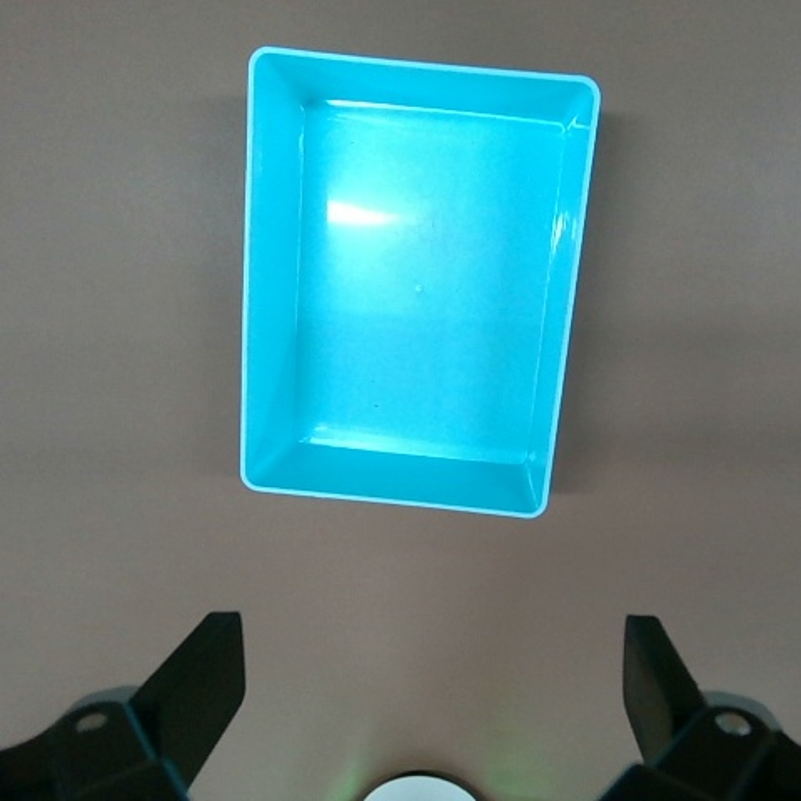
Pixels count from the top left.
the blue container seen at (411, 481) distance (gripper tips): 38.6 centimetres.
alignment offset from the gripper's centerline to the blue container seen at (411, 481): Left 4.4 centimetres; down 3.4 centimetres.
